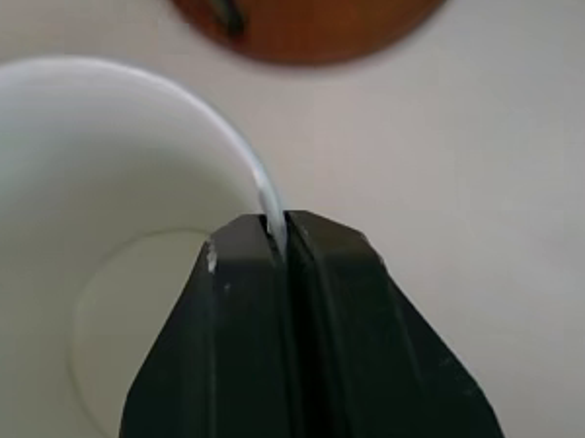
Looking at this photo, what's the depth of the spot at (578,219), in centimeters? 23.5 centimeters
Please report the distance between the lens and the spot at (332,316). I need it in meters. 0.070 meters
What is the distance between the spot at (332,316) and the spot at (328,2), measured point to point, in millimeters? 185 millimeters
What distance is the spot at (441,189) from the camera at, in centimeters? 24.0 centimeters
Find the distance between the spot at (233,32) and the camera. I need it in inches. 9.4 inches
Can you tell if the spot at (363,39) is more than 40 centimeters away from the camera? no
